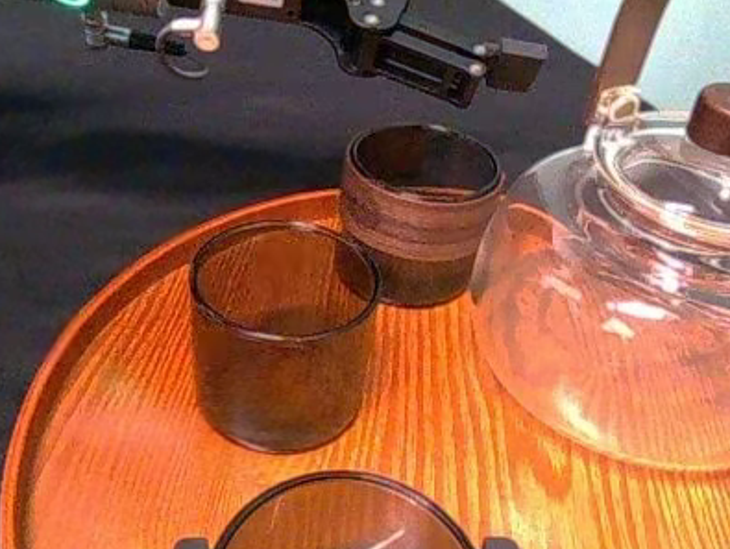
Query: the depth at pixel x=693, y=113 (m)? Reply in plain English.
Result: The scene depth at pixel x=693, y=113 is 0.26 meters.
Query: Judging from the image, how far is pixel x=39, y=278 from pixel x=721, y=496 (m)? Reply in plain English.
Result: The straight-line distance between pixel x=39, y=278 and pixel x=721, y=496 is 0.30 meters.
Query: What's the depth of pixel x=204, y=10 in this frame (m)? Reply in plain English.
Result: Along the camera's viewing axis, pixel x=204, y=10 is 0.28 meters out.
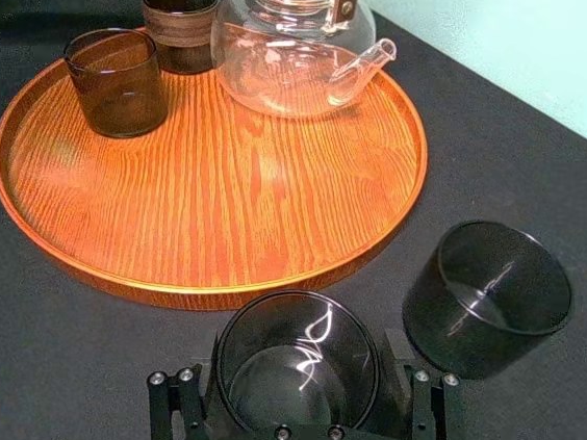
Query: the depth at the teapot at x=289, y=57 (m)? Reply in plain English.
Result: The scene depth at the teapot at x=289, y=57 is 0.31 meters.
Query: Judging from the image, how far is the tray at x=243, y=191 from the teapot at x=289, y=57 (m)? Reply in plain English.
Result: The straight-line distance between the tray at x=243, y=191 and the teapot at x=289, y=57 is 0.11 meters.
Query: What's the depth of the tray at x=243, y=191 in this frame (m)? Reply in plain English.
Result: Along the camera's viewing axis, the tray at x=243, y=191 is 0.29 meters out.
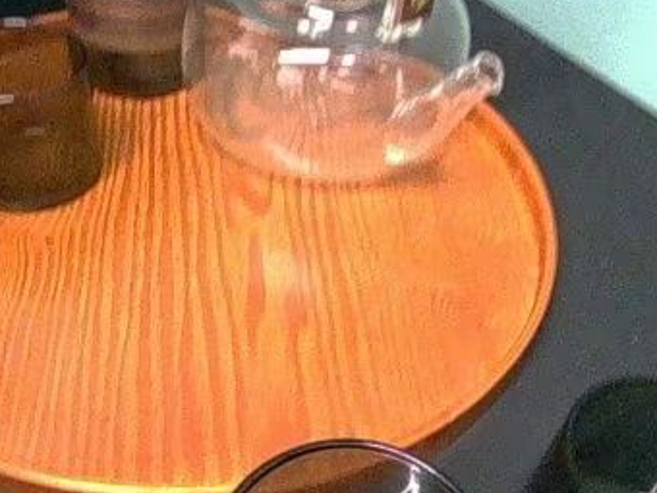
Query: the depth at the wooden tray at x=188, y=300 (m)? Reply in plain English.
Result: The scene depth at the wooden tray at x=188, y=300 is 0.31 meters.
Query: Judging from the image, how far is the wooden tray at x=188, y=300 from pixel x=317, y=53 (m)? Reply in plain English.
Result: The straight-line distance between the wooden tray at x=188, y=300 and pixel x=317, y=53 is 0.12 meters.
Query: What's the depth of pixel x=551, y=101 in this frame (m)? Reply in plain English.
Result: Along the camera's viewing axis, pixel x=551, y=101 is 0.47 meters out.
